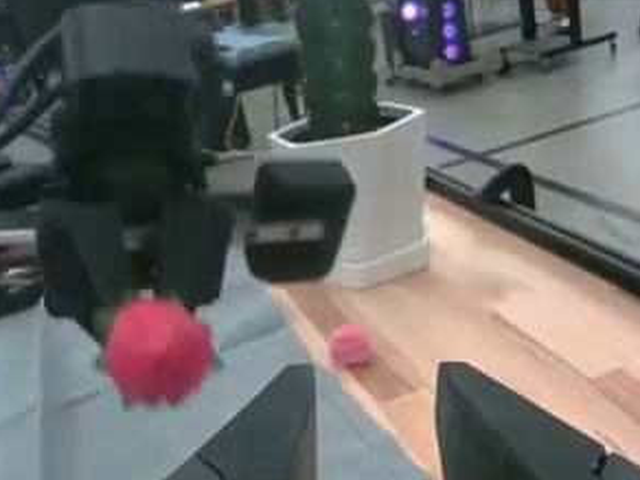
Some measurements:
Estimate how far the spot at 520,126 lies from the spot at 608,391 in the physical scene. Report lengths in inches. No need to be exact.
140 inches.
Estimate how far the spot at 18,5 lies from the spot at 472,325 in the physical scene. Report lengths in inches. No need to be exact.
16 inches.
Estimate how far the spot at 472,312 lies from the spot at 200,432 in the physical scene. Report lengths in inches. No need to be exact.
9 inches.
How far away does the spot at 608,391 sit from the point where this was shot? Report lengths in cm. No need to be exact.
46 centimeters.
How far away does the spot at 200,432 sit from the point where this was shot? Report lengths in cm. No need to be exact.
50 centimeters.
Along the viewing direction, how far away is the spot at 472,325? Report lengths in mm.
564 millimeters.
